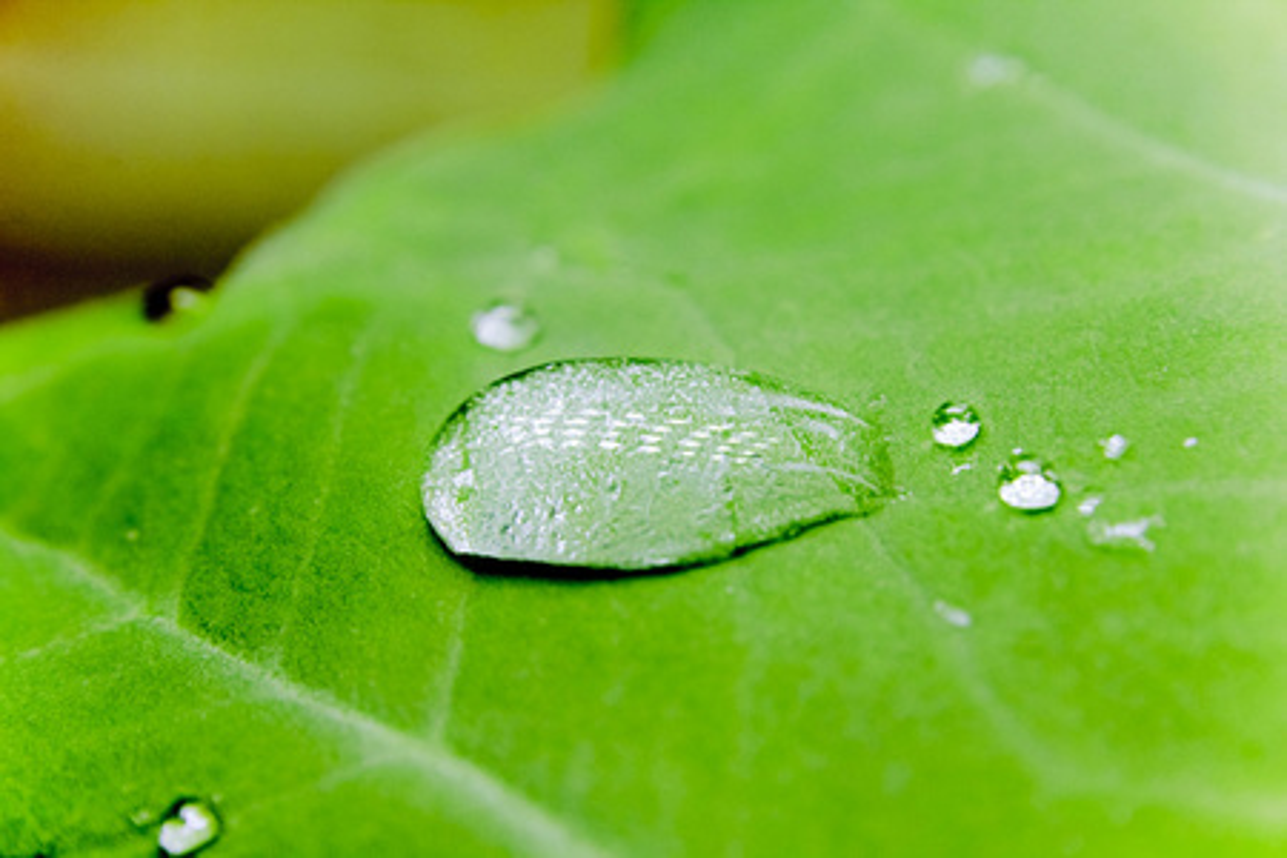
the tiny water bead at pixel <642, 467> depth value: 5.6 centimeters
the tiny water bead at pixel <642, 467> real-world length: 1.7 centimeters
